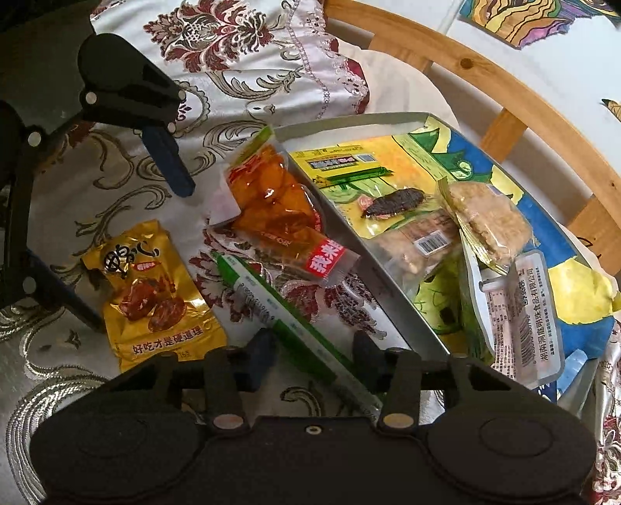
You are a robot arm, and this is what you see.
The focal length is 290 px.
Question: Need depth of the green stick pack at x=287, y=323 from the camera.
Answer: 15.3 centimetres.

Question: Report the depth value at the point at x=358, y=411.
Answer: 13.7 centimetres.

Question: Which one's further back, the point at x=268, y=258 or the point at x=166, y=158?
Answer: The point at x=268, y=258.

